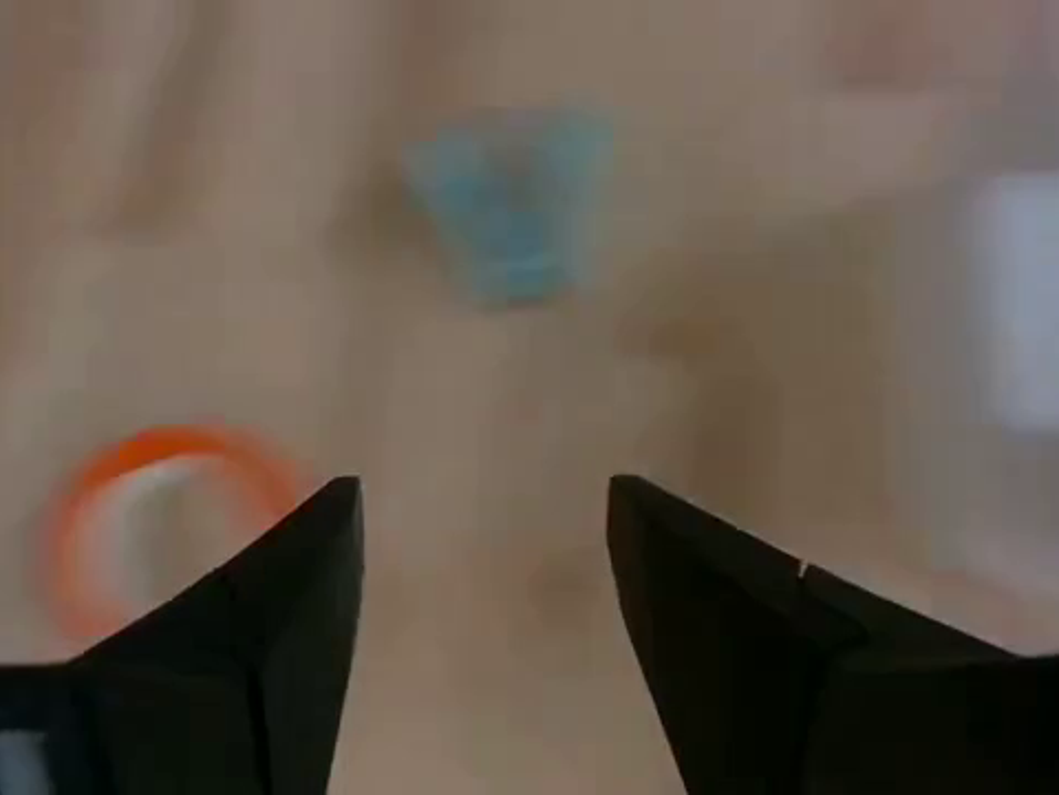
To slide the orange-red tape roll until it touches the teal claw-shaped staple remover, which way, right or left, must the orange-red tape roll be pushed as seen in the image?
right

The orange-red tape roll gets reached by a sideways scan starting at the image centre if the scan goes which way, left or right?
left

